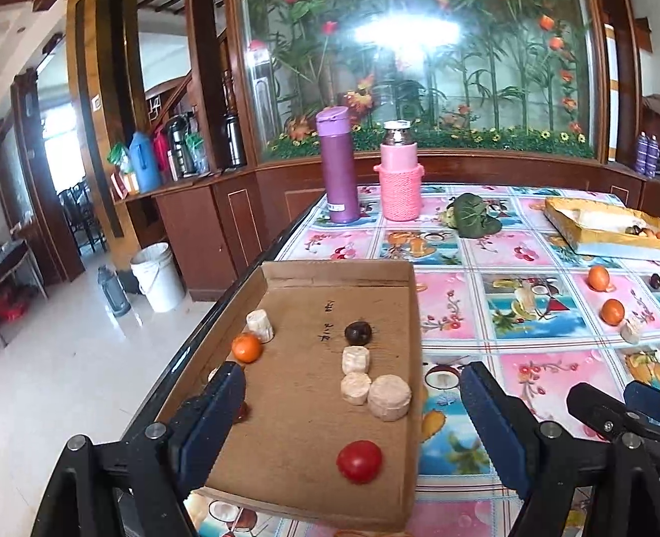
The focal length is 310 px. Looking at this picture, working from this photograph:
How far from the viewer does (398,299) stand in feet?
1.211

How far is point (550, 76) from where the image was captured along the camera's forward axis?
100.8 centimetres

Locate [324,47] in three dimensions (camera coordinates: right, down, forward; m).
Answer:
(-0.048, -1.040, 1.202)

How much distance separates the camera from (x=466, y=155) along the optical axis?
1.235 meters

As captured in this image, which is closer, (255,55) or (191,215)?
(255,55)

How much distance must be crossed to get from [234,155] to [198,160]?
0.719 feet

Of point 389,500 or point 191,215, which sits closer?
point 389,500

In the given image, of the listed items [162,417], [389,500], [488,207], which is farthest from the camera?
[488,207]

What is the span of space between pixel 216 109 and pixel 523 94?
5.153ft

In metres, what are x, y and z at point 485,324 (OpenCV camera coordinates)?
(0.169, 0.061, 0.307)

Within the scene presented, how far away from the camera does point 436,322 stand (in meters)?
0.327

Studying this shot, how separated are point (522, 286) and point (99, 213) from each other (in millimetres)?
2504

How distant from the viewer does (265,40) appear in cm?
122.5

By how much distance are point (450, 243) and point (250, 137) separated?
1.316 m

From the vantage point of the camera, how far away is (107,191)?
1704 millimetres

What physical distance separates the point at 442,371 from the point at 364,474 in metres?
0.130

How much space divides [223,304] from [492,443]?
39.9cm

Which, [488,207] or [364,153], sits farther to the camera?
[364,153]

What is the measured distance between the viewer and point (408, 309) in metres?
0.350

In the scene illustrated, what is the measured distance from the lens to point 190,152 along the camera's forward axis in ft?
5.269

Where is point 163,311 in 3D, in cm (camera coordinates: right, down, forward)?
(-109.3, 27.2, 181.8)

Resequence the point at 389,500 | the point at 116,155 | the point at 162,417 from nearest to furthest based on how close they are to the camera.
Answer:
1. the point at 389,500
2. the point at 162,417
3. the point at 116,155

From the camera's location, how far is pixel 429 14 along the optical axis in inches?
39.81
